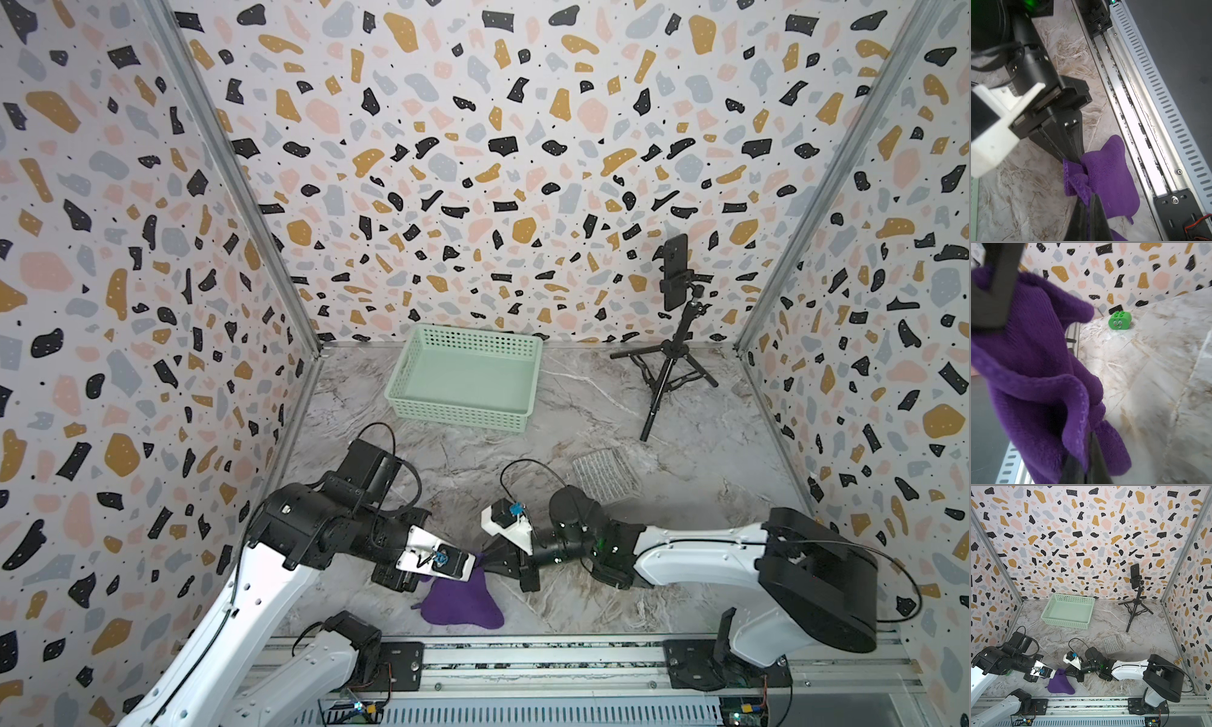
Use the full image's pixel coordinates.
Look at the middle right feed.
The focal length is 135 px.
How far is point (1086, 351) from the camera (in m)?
0.392
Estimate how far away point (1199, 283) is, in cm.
47.9
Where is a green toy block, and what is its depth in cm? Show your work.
Location: (1120, 320)
Endpoints: (1108, 320), (1131, 320)
Span in the image = 1131 - 1108 = 23 px
True span ≈ 6.4 cm
Distance = focal length × true span / span in the image = 135 × 6.4 / 23 = 37.6 cm
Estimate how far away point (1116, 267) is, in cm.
46.1
